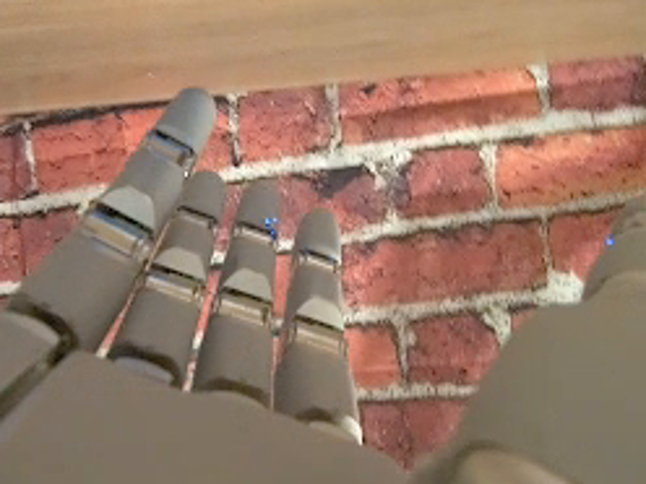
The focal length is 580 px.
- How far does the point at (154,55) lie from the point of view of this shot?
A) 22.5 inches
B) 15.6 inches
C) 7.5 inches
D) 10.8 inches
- B
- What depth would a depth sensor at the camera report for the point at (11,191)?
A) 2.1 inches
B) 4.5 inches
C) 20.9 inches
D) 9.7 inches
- C
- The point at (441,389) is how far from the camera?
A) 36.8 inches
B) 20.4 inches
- B
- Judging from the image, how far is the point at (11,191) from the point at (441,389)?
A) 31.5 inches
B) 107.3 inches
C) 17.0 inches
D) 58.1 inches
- C
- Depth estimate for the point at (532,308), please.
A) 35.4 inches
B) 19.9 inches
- B
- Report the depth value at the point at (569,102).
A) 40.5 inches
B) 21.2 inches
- B
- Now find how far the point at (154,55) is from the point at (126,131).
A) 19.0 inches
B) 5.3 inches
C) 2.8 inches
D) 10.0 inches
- B
